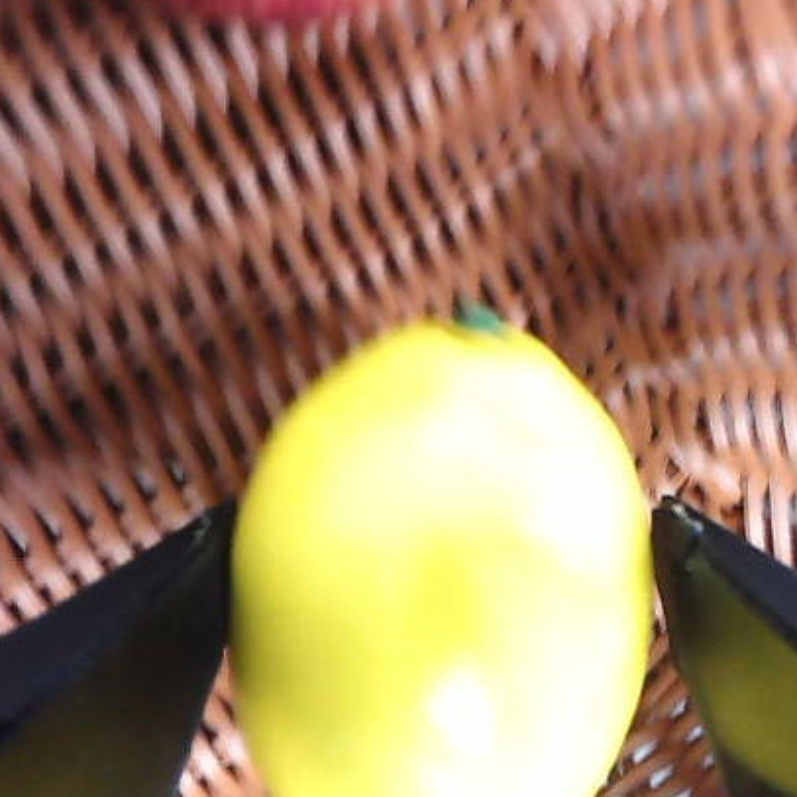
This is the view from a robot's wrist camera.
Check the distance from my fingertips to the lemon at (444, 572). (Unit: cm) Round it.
roughly 3 centimetres
